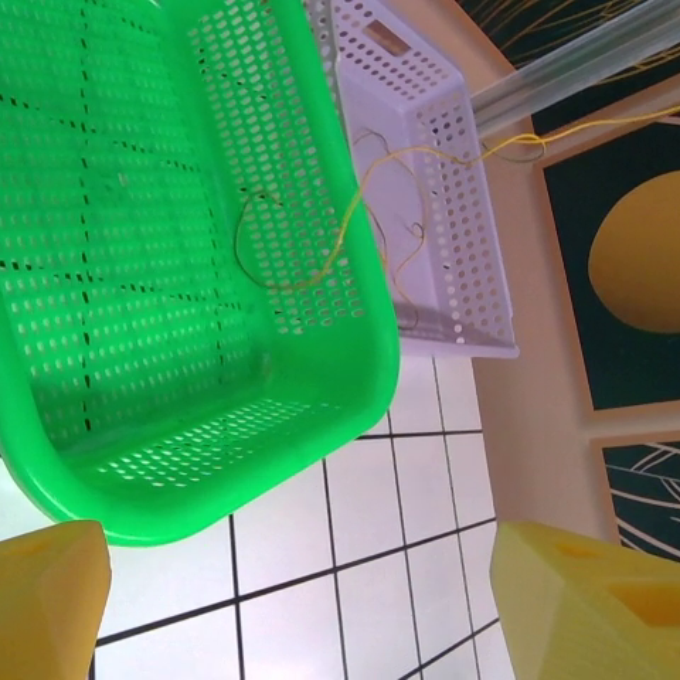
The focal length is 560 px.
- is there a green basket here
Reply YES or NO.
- YES.
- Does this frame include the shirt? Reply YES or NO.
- NO.
